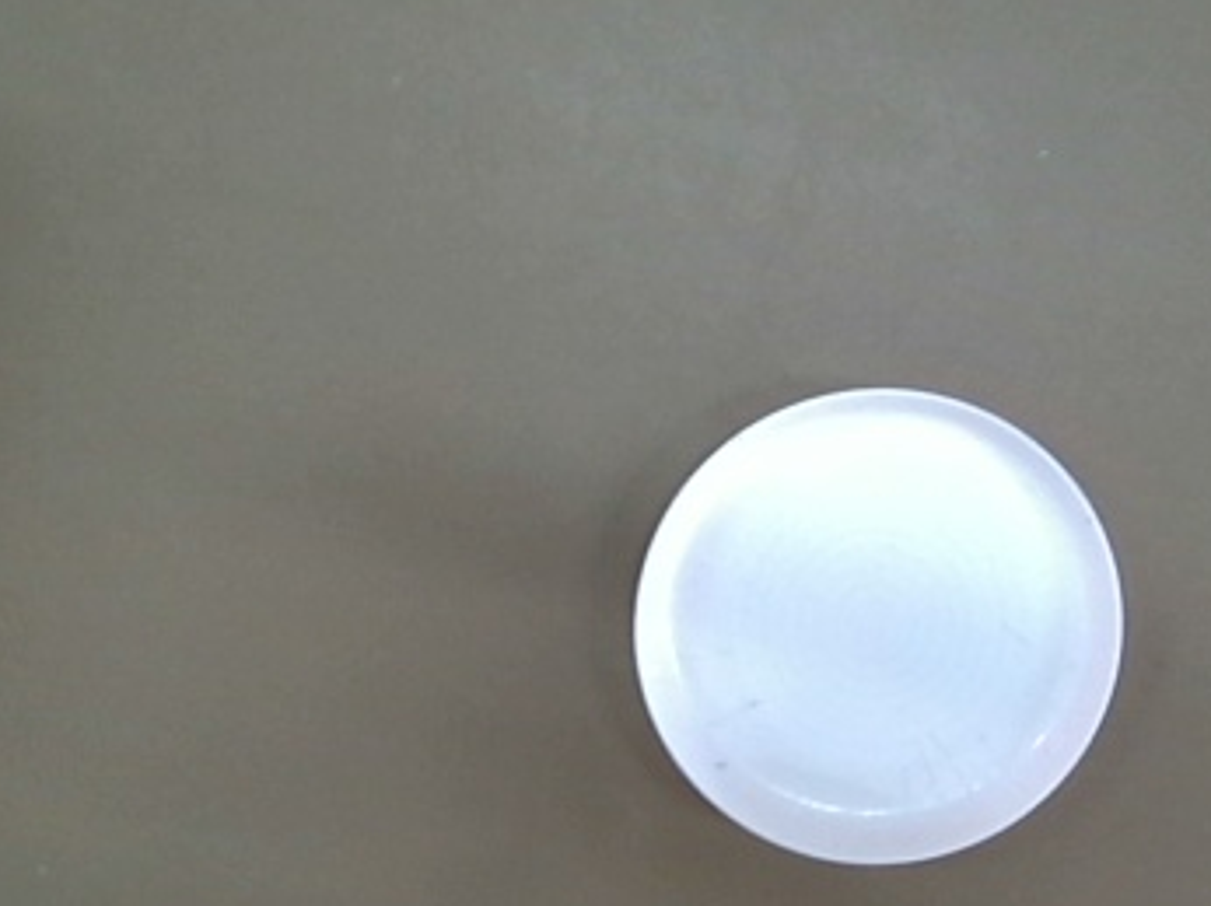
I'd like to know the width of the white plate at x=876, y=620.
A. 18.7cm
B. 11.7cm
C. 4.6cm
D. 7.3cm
A.
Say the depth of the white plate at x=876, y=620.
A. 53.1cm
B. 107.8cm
A.
